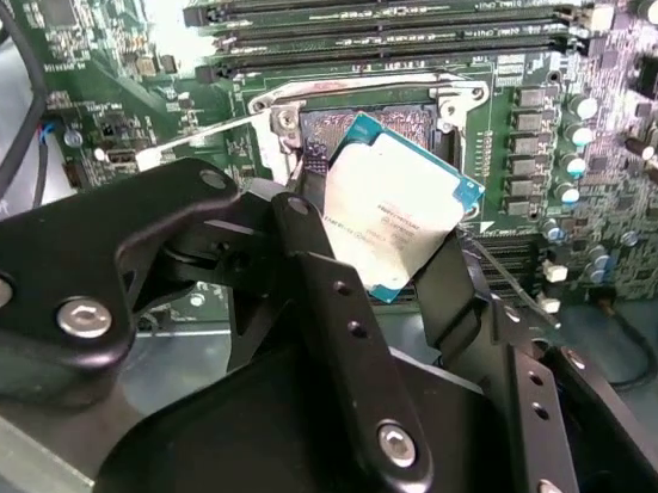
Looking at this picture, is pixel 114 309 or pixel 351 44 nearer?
pixel 114 309

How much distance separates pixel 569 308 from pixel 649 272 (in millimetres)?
44

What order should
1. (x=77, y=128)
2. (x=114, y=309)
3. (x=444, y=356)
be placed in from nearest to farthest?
(x=114, y=309) < (x=444, y=356) < (x=77, y=128)

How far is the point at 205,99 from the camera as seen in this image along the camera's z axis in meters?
0.21

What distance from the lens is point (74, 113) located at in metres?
0.21

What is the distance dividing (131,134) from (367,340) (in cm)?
18.1

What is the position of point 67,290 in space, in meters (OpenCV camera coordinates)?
(-0.036, 0.006, 0.065)

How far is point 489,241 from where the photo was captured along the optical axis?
237 mm

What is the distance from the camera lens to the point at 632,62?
0.624 feet

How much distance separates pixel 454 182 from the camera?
0.458 ft

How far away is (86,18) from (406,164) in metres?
0.15

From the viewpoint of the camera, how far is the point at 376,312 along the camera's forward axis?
26.2cm

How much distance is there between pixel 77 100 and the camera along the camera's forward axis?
0.21 metres

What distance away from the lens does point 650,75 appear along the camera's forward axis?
189mm

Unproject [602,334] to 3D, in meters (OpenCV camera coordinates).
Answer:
(0.140, 0.045, 0.236)

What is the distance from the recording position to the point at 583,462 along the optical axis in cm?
9.2

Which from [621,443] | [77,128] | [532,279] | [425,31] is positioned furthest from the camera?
[532,279]

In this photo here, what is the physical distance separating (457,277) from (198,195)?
0.250 ft

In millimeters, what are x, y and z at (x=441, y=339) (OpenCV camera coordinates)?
(31, 26, 130)

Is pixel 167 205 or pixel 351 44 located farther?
pixel 351 44

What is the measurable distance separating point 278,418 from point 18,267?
0.04 metres

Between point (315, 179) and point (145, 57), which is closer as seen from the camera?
point (315, 179)

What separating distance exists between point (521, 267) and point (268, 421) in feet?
0.68
